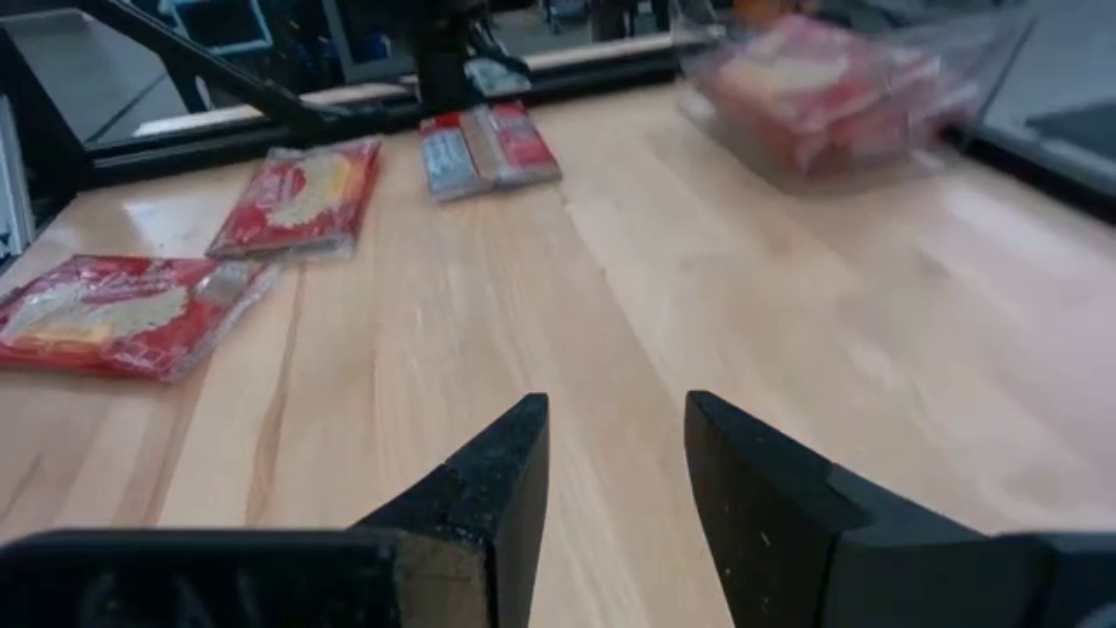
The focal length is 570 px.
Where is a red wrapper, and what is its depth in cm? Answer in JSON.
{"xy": [843, 98], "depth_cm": 36.9}
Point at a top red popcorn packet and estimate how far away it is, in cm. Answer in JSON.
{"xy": [297, 217], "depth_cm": 41.1}
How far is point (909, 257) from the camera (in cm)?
33.2
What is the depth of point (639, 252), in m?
0.361
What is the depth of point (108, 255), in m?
0.389
